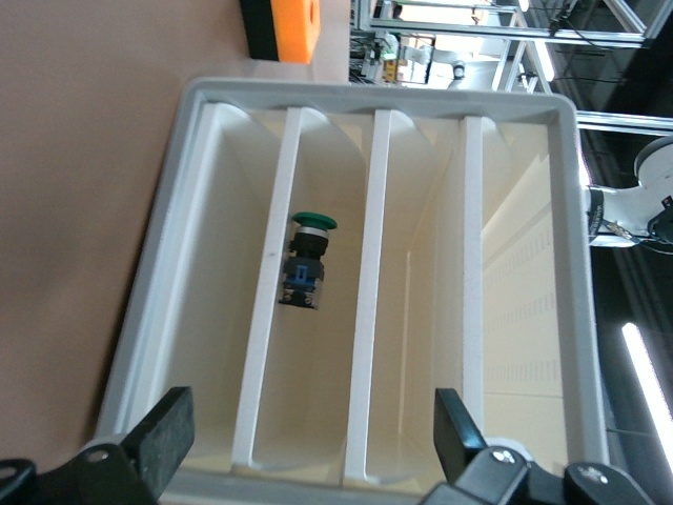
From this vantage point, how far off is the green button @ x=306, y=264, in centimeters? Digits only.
32.7
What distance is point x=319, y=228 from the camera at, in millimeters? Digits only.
339
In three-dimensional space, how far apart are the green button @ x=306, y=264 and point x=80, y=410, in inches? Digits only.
6.9
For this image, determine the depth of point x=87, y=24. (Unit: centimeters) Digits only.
21.0
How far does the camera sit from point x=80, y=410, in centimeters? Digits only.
23.5
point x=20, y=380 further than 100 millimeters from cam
Yes
